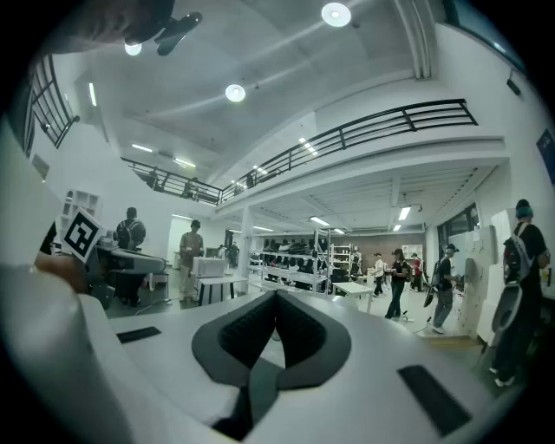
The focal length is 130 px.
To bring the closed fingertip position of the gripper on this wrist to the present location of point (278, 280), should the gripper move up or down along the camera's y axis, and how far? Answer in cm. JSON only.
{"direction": "down", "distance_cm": 139.3}

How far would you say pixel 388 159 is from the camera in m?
1.405

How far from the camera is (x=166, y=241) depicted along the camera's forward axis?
2.876 meters

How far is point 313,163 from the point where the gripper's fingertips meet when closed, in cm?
247.3

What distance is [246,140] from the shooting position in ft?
15.115

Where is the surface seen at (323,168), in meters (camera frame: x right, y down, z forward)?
(0.804, -1.004, 2.106)

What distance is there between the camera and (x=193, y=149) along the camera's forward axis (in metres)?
5.152

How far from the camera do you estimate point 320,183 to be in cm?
215.5

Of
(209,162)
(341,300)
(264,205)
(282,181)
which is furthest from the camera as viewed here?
(209,162)

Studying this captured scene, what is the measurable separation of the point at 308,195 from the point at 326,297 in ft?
7.858

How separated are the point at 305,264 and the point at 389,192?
2.650 m

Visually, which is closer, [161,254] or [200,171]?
[161,254]

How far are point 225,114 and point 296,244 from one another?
15.461 feet

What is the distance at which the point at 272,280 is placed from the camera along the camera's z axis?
3682 millimetres

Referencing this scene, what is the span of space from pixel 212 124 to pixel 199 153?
7.152 feet

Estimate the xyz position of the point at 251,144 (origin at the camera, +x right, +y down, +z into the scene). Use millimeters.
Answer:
(-1007, -3195, 4574)

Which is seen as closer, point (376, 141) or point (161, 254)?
point (376, 141)

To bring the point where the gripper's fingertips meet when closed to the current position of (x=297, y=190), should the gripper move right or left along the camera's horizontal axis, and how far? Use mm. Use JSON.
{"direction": "right", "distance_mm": 397}

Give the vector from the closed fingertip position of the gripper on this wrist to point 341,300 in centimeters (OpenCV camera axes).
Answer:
(69.0, 74.6, 111.3)

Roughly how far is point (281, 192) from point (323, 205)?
63.11 inches

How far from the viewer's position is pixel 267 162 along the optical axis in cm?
355.1

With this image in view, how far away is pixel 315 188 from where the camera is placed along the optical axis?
7.533 feet

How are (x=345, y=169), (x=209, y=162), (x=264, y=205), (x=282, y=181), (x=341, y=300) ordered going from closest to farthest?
(x=341, y=300), (x=345, y=169), (x=282, y=181), (x=264, y=205), (x=209, y=162)

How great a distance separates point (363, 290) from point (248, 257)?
2890 mm

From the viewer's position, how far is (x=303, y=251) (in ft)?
8.076

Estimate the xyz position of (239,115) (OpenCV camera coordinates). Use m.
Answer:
(-1.250, -3.642, 3.472)

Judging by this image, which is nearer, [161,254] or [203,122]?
[161,254]
